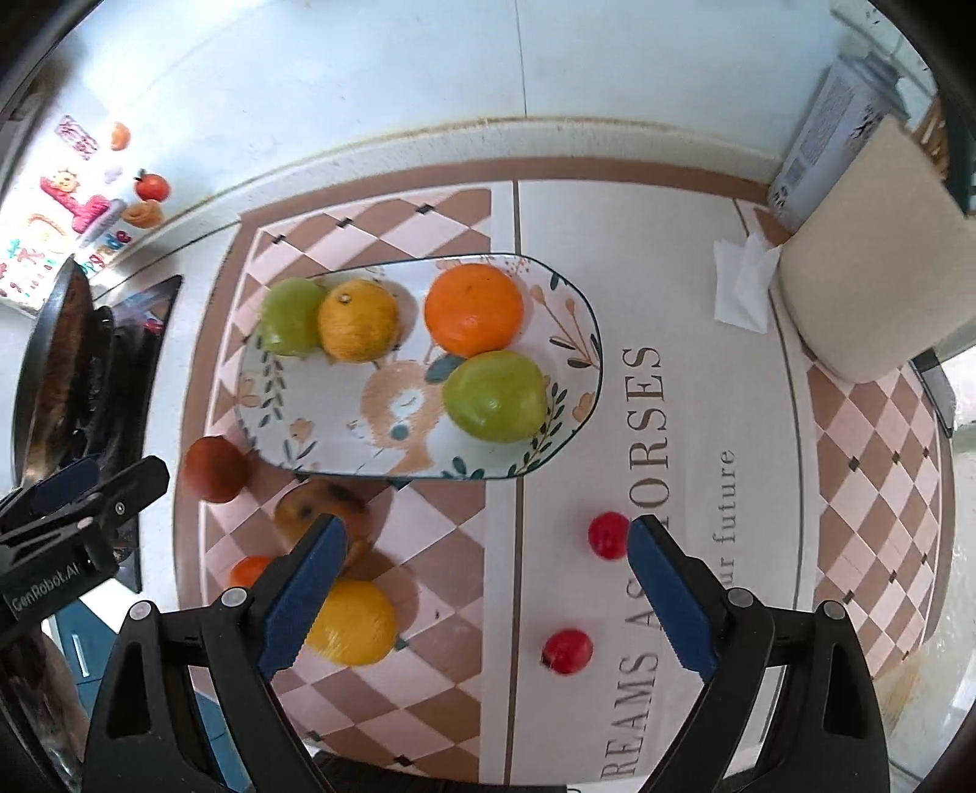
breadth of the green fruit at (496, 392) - 0.058 metres
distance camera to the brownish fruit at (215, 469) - 0.232 metres
